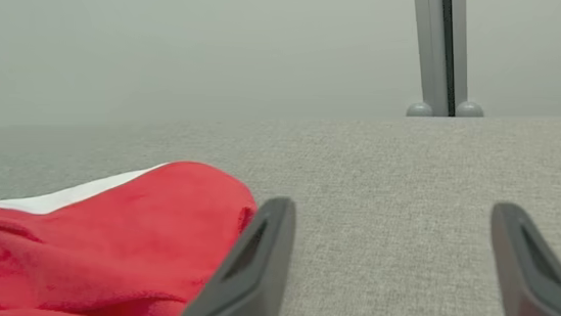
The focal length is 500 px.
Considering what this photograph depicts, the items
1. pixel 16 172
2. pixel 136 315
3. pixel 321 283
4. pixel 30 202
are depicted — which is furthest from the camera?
pixel 16 172

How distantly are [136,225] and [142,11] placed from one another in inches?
23.62

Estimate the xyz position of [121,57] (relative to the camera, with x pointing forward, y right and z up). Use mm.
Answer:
(876, -244, 157)

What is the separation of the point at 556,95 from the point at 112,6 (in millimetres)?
658

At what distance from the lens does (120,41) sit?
85.9 centimetres

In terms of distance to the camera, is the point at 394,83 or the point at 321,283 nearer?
the point at 321,283

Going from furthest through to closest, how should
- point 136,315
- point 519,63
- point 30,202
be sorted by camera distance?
point 519,63
point 30,202
point 136,315

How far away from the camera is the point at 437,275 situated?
23.7cm

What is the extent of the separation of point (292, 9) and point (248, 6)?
64 millimetres

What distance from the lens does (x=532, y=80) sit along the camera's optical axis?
0.63 meters

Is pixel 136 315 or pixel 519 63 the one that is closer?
pixel 136 315

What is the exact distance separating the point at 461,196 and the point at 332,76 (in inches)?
18.63

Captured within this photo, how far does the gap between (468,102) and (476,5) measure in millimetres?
135

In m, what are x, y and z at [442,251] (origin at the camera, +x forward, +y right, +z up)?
(0.252, 0.084, -0.049)

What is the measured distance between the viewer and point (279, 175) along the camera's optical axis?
1.187ft

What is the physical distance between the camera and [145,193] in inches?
12.34

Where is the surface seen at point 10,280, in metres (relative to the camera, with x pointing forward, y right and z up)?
(0.281, -0.132, -0.062)

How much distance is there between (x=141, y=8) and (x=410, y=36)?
15.79 inches

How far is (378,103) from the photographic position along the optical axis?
73.3cm

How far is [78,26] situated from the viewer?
0.88 meters

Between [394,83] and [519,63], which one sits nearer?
[519,63]

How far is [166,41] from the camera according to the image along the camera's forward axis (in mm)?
826

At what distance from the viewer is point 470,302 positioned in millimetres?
217
